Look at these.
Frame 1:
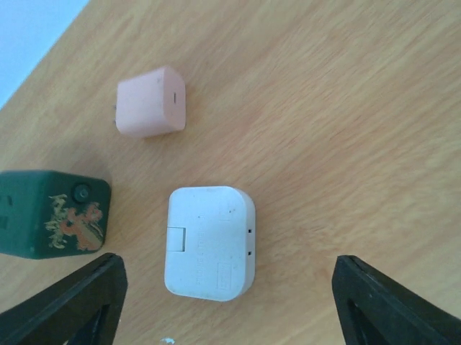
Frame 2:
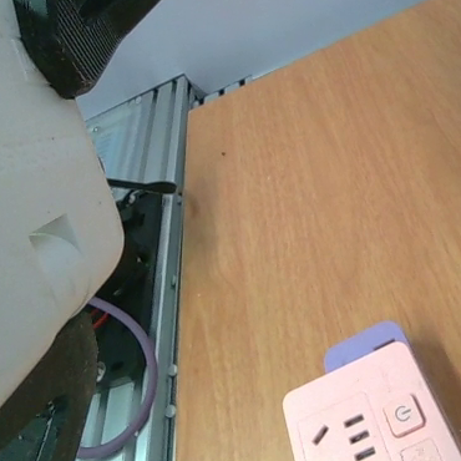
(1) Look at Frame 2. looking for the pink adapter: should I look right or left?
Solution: right
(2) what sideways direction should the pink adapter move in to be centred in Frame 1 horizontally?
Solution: right
